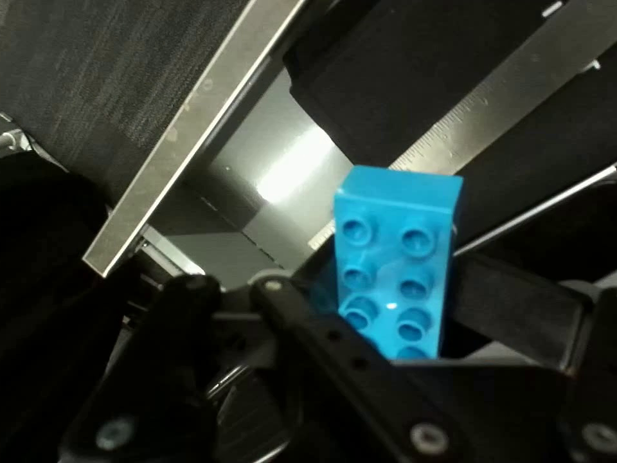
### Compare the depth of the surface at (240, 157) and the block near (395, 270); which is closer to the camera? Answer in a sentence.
Looking at the surface at (240, 157) and the block near (395, 270), the camera sits closer to the block near (395, 270).

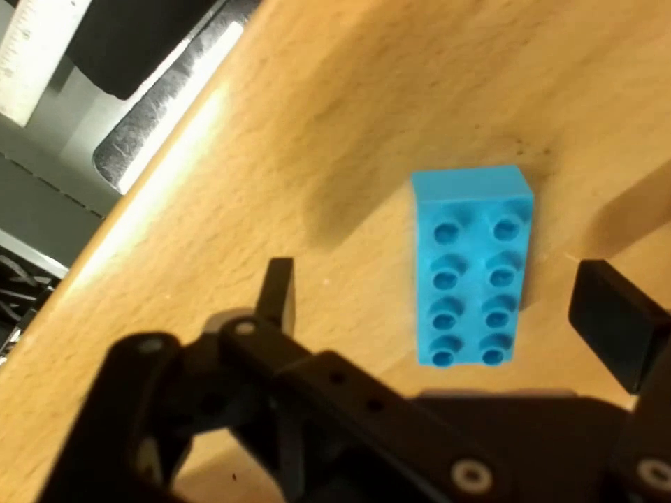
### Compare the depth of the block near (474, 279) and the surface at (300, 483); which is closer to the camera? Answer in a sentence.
Looking at the block near (474, 279) and the surface at (300, 483), the camera sits closer to the surface at (300, 483).

